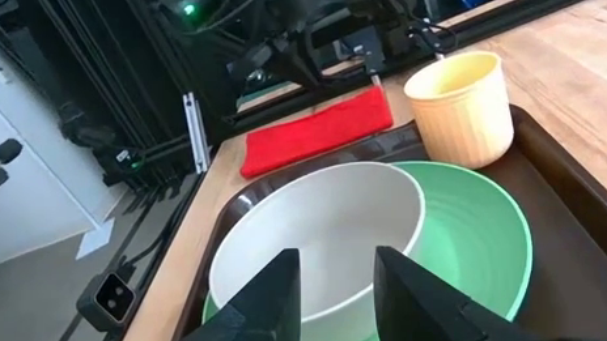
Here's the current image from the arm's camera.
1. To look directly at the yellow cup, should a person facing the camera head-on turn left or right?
left
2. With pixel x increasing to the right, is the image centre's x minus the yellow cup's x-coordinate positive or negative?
negative
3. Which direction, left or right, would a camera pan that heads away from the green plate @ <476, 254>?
left
